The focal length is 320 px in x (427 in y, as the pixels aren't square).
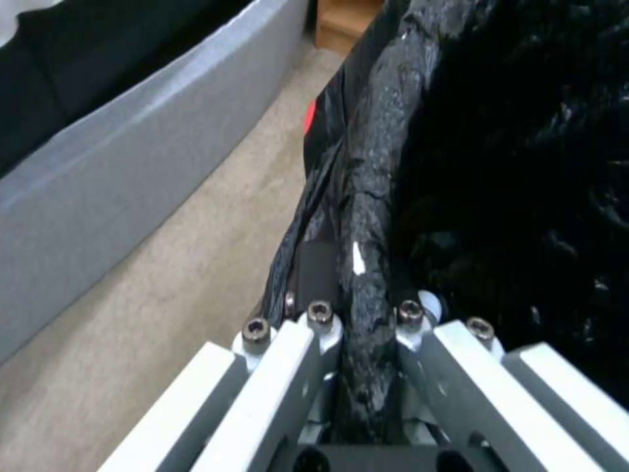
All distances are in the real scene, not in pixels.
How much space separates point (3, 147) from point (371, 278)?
0.455m

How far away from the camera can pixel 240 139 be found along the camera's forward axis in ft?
2.271

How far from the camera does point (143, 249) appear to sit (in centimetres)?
54.9

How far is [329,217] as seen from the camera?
13.0cm

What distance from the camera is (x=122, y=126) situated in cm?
44.5

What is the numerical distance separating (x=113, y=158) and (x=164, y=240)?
147 mm

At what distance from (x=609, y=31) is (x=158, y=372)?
0.514m

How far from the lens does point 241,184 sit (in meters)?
0.644

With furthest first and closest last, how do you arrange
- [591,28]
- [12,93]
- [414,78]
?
[12,93]
[591,28]
[414,78]

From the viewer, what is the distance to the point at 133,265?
533 millimetres

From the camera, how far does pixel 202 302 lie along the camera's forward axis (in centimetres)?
50.9

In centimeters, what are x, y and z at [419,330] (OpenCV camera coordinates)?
(3.1, 2.1, 9.5)

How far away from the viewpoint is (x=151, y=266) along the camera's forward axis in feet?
1.754

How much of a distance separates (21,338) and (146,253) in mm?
181

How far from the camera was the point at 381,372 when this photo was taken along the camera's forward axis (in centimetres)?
8.9

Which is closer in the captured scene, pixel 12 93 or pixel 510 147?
pixel 510 147

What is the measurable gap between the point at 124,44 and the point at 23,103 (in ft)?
0.442

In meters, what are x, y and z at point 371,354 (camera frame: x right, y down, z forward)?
(0.016, 0.025, 0.090)

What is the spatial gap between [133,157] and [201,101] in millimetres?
136

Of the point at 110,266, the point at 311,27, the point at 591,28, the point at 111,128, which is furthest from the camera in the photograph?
the point at 311,27

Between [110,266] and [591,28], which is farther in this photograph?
[110,266]

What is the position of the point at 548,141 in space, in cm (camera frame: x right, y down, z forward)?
(12.7, -3.8, 17.1)

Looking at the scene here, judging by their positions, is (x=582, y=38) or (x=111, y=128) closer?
(x=582, y=38)
